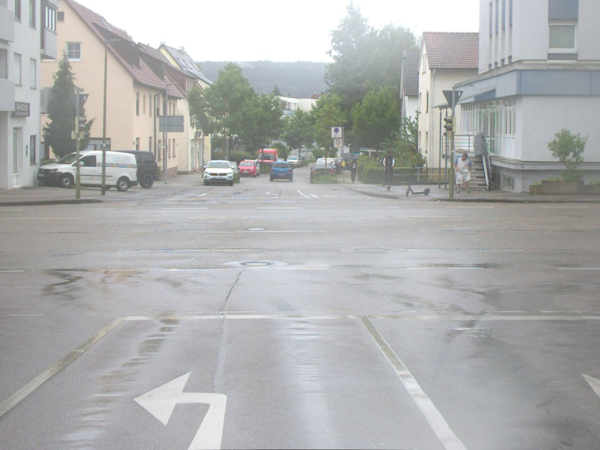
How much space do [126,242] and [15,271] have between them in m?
5.39

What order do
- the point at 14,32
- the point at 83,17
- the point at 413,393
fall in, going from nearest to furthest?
1. the point at 413,393
2. the point at 14,32
3. the point at 83,17

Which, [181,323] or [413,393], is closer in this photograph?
[413,393]

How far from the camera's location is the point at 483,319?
15.6 metres

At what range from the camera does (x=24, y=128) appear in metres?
53.1

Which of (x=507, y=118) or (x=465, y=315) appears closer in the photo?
(x=465, y=315)

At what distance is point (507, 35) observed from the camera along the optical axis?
57.1 meters

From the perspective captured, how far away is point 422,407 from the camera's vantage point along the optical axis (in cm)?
911

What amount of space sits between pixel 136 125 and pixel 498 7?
2672 cm

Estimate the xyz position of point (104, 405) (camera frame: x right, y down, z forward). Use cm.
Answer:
(-139, 128, 917)

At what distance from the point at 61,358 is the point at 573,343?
5.22m

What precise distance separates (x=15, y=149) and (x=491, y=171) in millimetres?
20749

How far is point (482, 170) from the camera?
171 ft

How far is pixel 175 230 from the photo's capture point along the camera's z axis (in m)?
32.5

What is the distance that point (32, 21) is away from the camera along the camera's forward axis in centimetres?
5482

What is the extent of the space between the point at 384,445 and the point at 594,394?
2846 mm

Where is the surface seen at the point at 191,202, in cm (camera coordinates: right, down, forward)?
(-351, -72, 4152)

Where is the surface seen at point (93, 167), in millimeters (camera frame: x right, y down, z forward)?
(-9534, -2618, 59148)

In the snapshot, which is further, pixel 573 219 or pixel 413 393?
pixel 573 219

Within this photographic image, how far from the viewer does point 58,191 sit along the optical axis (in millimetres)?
49029

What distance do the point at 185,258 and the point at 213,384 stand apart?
16450 mm

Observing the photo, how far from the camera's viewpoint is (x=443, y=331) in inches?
550

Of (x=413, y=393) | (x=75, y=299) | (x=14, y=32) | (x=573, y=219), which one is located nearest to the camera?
(x=413, y=393)
